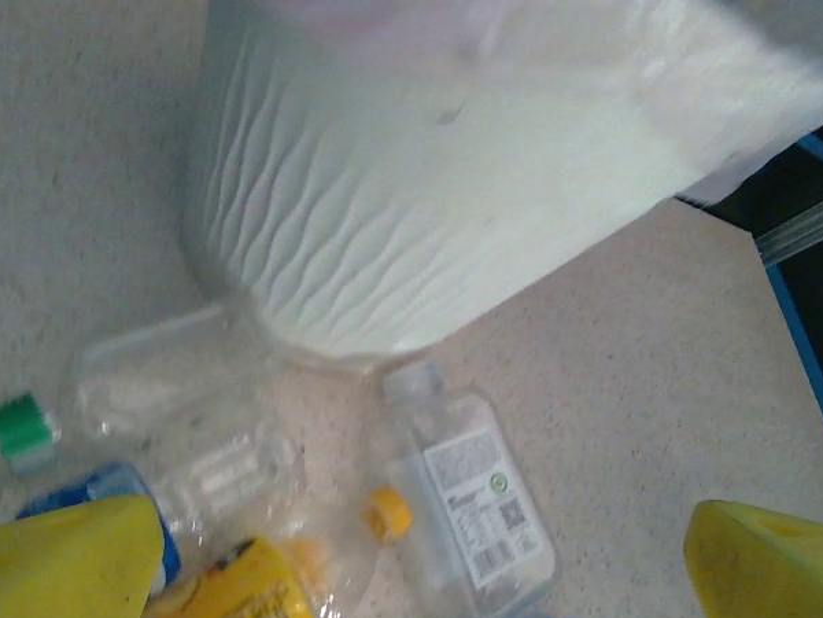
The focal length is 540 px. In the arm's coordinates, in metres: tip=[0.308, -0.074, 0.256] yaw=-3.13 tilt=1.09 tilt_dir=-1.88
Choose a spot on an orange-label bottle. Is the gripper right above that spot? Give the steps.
Orange-label bottle: at (244, 610)
Going straight down, the gripper lands at: (205, 591)
Gap right in the image ≈ 0.017 m
Gap up in the image ≈ -0.008 m
Image right, in the arm's axes = (cos(yaw), sin(yaw)) = (cos(-3.13), sin(-3.13)) = (-1.000, -0.012)
Image up, in the arm's axes = (-sin(yaw), cos(yaw)) = (0.012, -1.000)
Move = gap right × image right + gap up × image up = 0.017 × (-1.000, -0.012) + (-0.008) × (0.012, -1.000) = (-0.017, 0.008) m
Goal = tip + move = (0.308, -0.074) + (-0.017, 0.008) = (0.291, -0.066) m
Length of the move = √((-0.017)² + 0.008²) = 0.019 m
Lined up (within 0.02 m)? 0.019 < 0.02, so yes
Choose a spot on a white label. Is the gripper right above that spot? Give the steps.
White label: at (488, 507)
Going straight down, the gripper lands at: (205, 591)
Gap right in the image ≈ 0.161 m
Gap up in the image ≈ 0.054 m
Image right, in the arm's axes = (cos(yaw), sin(yaw)) = (cos(-3.13), sin(-3.13)) = (-1.000, -0.012)
Image up, in the arm's axes = (-sin(yaw), cos(yaw)) = (0.012, -1.000)
Move = gap right × image right + gap up × image up = 0.161 × (-1.000, -0.012) + 0.054 × (0.012, -1.000) = (-0.160, -0.056) m
Goal = tip + move = (0.308, -0.074) + (-0.160, -0.056) = (0.148, -0.130) m
Length of the move = √((-0.160)² + (-0.056)²) = 0.170 m
Lined up (within 0.02 m)? 0.170 ≥ 0.02, so no
